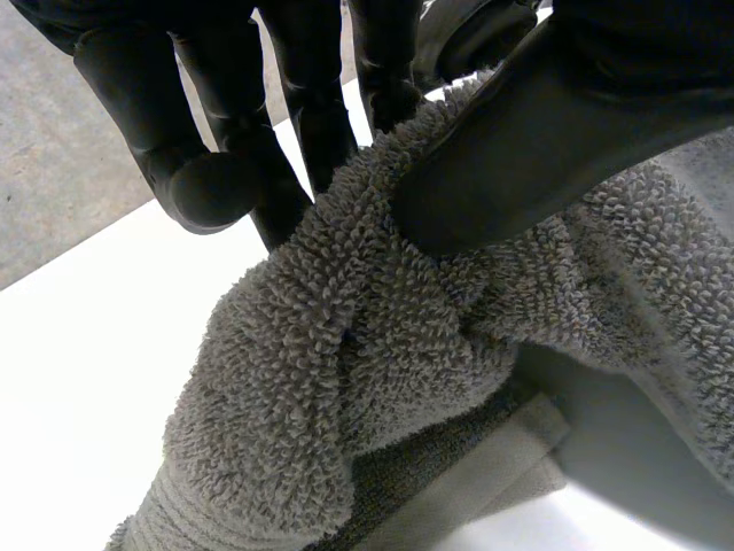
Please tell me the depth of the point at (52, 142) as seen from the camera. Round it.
25 in.
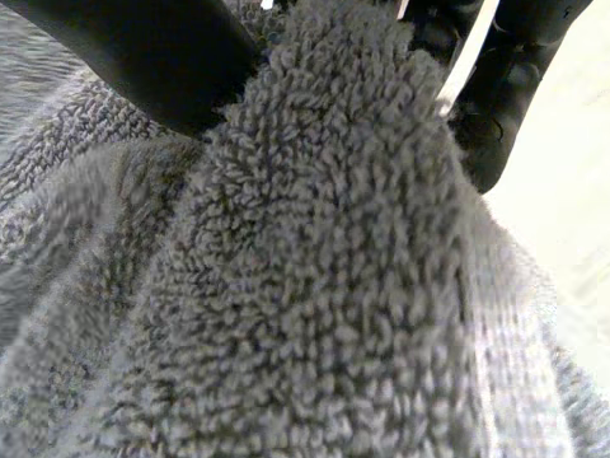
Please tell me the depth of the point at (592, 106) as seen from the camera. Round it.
23 in.
